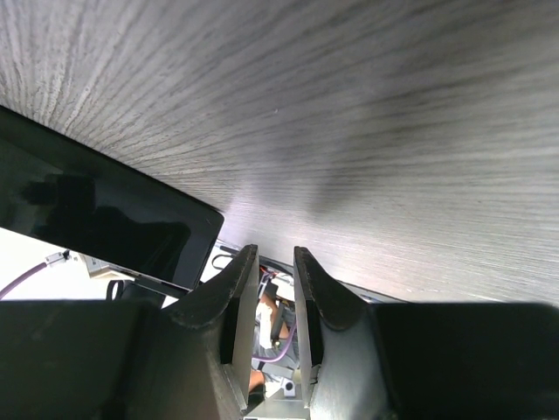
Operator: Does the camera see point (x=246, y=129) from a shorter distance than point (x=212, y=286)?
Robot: yes
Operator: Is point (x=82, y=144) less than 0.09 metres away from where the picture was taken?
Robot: no
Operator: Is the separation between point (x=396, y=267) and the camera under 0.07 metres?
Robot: no
